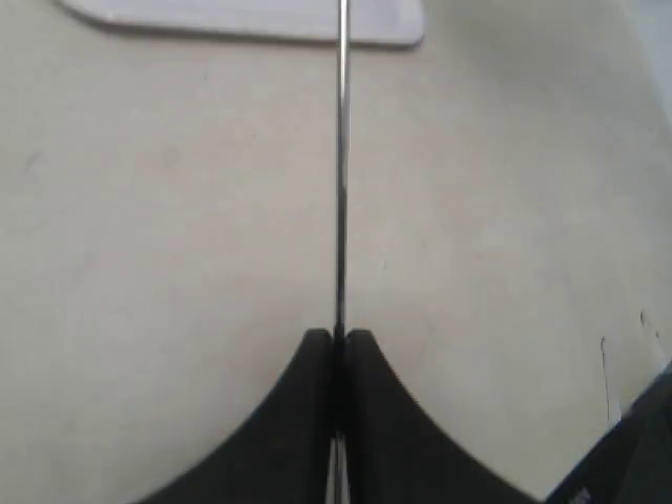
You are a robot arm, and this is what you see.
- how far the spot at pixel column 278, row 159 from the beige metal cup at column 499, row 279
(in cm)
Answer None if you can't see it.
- None
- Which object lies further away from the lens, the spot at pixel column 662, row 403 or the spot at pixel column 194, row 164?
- the spot at pixel column 662, row 403
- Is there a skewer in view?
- yes
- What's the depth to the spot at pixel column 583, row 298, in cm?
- 43.5 centimetres
